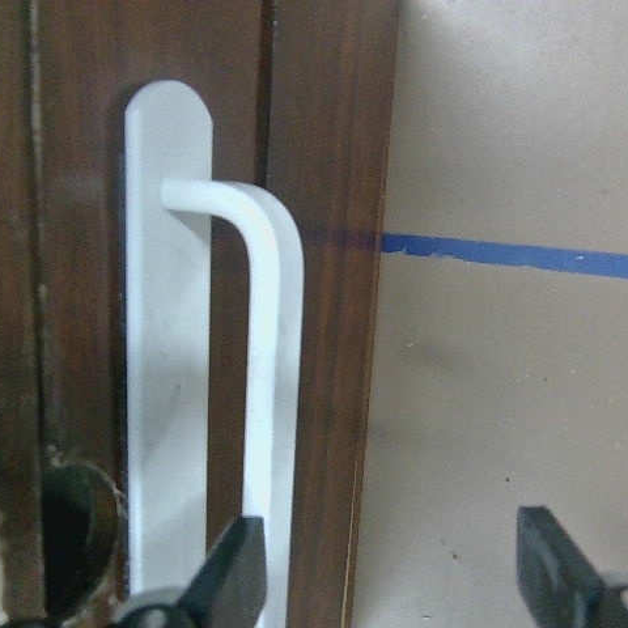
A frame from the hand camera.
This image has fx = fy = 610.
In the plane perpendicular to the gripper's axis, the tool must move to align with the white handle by 4.9 centimetres to the left and 8.7 centimetres up.
